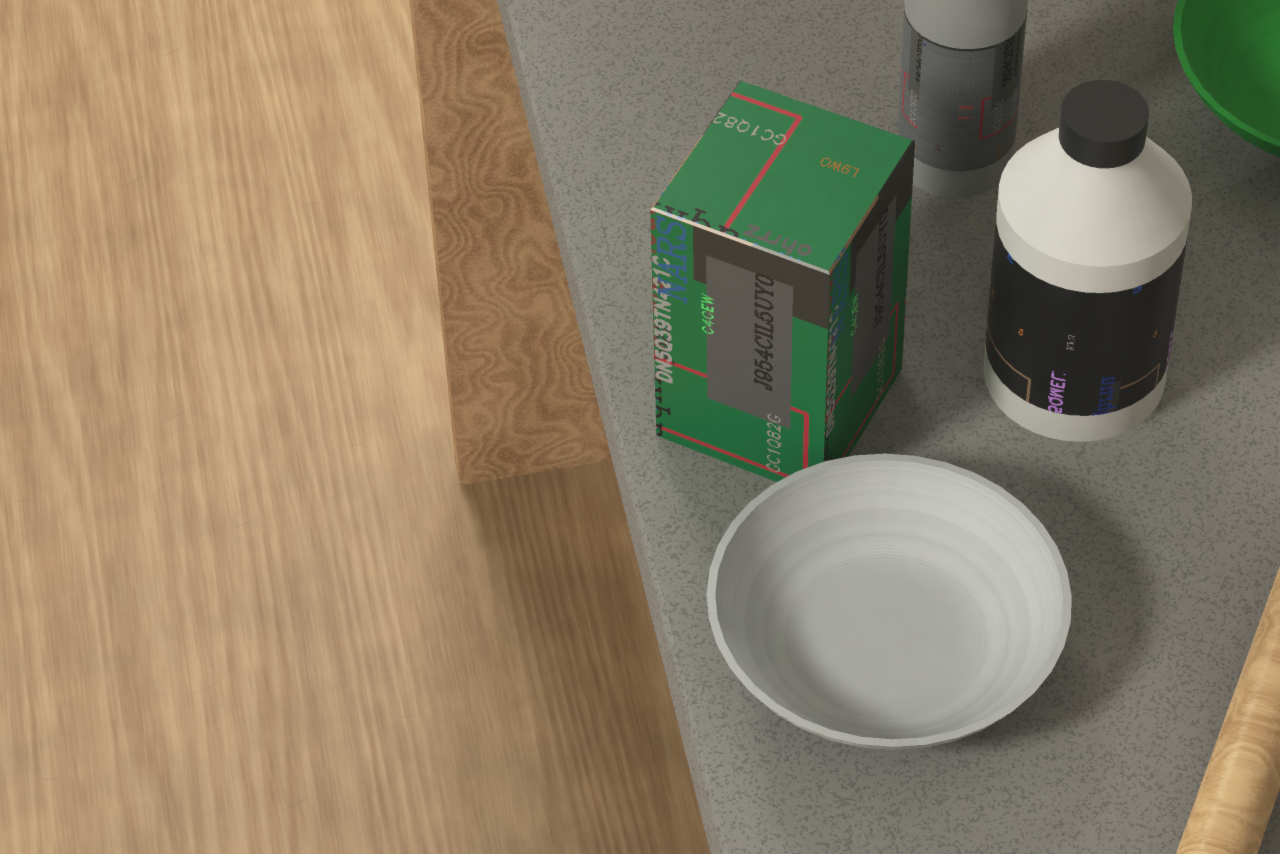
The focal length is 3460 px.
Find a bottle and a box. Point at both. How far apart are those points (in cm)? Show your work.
Bottle: pixel (1086, 270), depth ~ 120.0 cm
Box: pixel (780, 283), depth ~ 117.8 cm
Offset in the image plane ~ 10.7 cm
Depth offset = 120.0 - 117.8 = 2.2 cm
Total distance = sqrt(offset in the image plane**2 + depth offset**2) = sqrt(10.7**2 + 2.2**2) = 10.9 cm
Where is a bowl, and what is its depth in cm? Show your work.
Position in the image: (889, 601)
Opposite edges: (707, 602), (1070, 602)
Apparent size = 1070 - 707 = 363 px
Physical size ~ 12.5 cm
Depth = focal length * physical size / apparent size = 3460 * 12.5 / 363 = 119.1 cm
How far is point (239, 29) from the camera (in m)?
2.448
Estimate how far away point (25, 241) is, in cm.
232.3
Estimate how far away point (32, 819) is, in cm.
202.9
